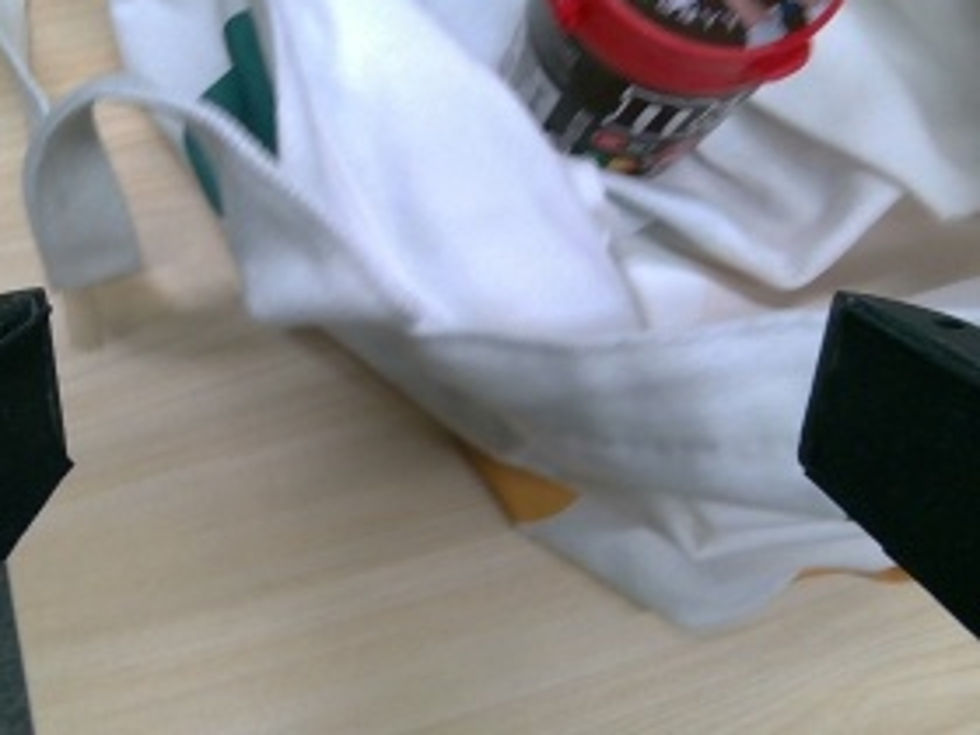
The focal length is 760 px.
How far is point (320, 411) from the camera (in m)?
0.219
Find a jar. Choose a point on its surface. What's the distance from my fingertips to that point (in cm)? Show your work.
Where the fingertips would meet: pixel (443, 365), depth ≈ 11.4 cm
Jar: pixel (666, 15), depth ≈ 15.9 cm
Ahead = object depth - fingertip depth = 15.9 - 11.4 = 4.5 cm
Right of the fingertips ≈ 5.1 cm
Down from the fingertips ≈ -7.1 cm
Total distance = √(ahead² + right² + down²) = √(4.5² + 5.1² + (-7.1)²) = 9.8 cm
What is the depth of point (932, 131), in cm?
21.7
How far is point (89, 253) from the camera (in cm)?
19.5
